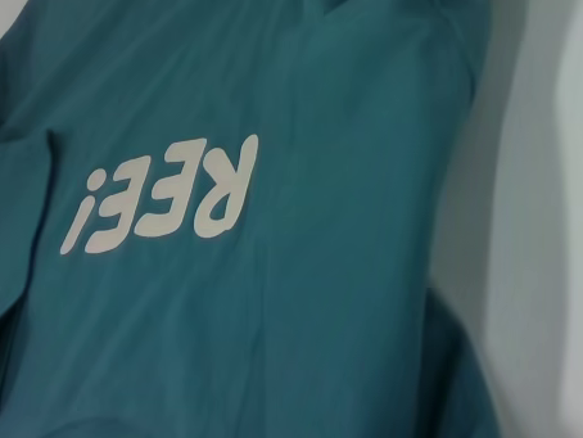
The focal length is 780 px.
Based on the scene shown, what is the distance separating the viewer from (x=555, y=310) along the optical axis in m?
0.23

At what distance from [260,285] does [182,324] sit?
0.153 feet

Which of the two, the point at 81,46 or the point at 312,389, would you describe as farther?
the point at 81,46

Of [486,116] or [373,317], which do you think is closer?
[373,317]

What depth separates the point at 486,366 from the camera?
0.781 feet

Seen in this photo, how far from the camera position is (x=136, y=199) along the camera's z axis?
40.1 cm

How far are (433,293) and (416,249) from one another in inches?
0.76

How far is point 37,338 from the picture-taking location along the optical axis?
40.0 centimetres

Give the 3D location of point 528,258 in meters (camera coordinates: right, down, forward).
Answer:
(0.073, 0.012, 0.243)

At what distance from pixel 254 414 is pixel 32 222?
23.2 cm

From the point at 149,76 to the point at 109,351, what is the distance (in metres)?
0.17

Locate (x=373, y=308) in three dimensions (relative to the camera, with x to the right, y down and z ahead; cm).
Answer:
(2.5, 2.8, 24.3)

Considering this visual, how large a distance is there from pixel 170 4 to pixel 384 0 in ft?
0.73

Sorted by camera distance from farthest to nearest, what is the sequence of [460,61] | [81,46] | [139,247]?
1. [81,46]
2. [139,247]
3. [460,61]

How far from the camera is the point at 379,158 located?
269 millimetres

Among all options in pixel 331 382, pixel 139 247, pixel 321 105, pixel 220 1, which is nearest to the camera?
pixel 331 382

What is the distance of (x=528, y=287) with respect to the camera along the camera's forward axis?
23.9 centimetres

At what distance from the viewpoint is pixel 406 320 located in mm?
239

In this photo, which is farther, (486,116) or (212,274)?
(212,274)

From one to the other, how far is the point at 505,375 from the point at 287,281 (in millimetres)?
81

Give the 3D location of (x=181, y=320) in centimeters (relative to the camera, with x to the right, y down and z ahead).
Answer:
(-4.6, 4.3, 33.2)

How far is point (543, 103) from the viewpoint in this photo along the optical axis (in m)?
0.26

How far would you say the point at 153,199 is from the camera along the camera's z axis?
1.282 feet
